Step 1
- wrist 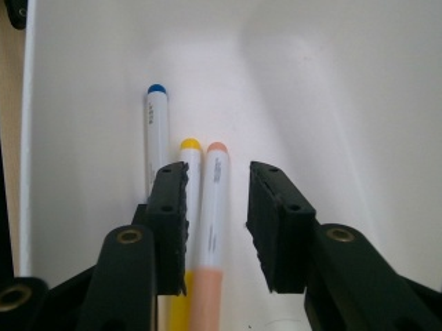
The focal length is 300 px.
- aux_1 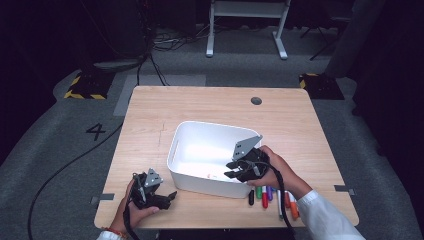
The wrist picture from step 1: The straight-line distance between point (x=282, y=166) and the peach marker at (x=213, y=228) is 7.1 cm.
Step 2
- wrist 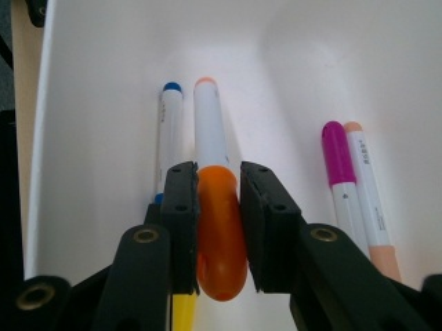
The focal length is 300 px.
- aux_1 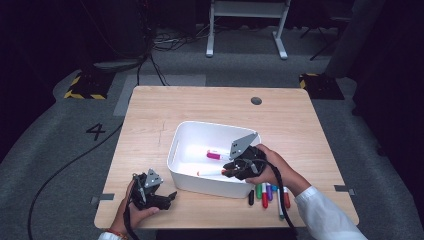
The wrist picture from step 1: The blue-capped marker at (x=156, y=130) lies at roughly 20.6 cm from the camera.
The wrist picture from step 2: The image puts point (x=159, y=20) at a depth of 21.1 cm.
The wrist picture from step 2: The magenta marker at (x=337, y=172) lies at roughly 20.8 cm from the camera.
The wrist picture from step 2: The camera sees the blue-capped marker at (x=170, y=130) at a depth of 20.7 cm.
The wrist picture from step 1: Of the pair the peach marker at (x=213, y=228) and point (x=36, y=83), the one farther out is the peach marker at (x=213, y=228).
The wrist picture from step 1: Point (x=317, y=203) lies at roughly 21.9 cm from the camera.
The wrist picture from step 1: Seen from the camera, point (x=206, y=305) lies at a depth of 17.9 cm.
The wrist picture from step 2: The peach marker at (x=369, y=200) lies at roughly 20.4 cm from the camera.
